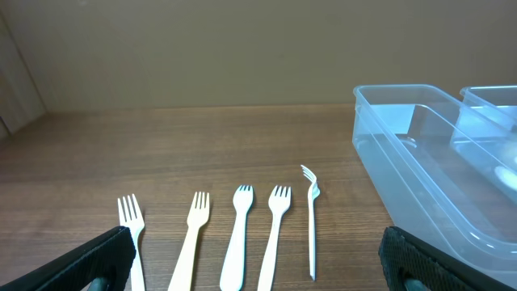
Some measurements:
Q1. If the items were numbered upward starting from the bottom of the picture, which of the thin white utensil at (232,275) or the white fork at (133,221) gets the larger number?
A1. The white fork.

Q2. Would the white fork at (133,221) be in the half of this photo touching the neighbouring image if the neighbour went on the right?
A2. No.

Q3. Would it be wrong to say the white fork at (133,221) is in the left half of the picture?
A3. No.

